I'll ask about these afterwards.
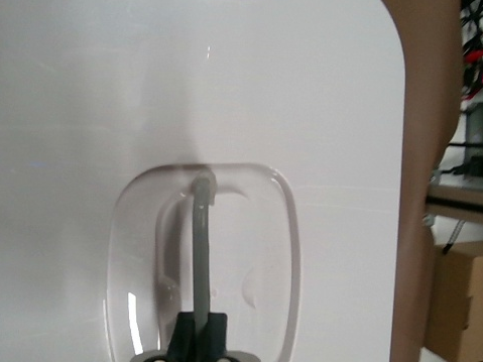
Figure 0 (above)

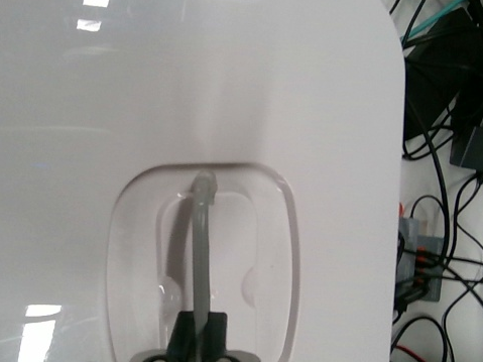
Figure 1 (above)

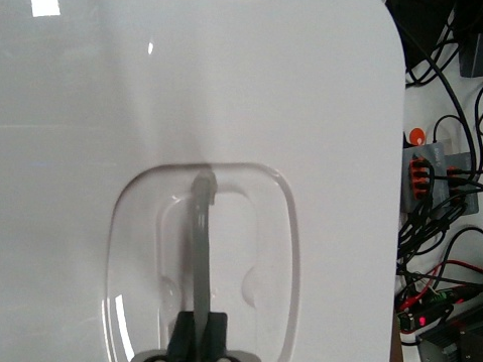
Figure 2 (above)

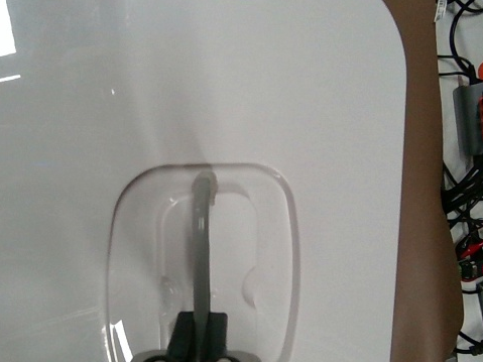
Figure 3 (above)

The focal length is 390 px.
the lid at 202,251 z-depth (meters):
0.163
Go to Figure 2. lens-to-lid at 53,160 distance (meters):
0.173
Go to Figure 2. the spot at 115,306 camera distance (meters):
0.186
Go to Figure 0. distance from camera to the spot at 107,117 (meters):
0.175
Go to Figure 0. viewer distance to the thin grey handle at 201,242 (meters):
0.159
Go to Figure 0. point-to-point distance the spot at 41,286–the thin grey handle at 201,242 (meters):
0.078
